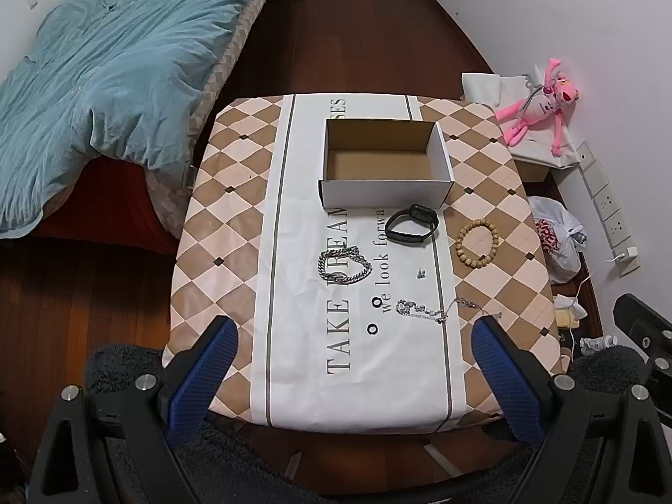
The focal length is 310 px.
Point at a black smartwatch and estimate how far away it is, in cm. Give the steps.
Location: (423, 215)
Edge pixels: (386, 223), (438, 223)
Span in the image = 438 − 386 = 52 px
True span ≈ 7.8 cm
Depth = focal length × true span ÷ span in the image = 310 × 7.8 ÷ 52 = 46.5 cm
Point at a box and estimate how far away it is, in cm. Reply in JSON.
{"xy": [376, 163], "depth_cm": 49.3}
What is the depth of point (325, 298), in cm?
39.1
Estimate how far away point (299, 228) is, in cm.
43.6
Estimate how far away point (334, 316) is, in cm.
38.0
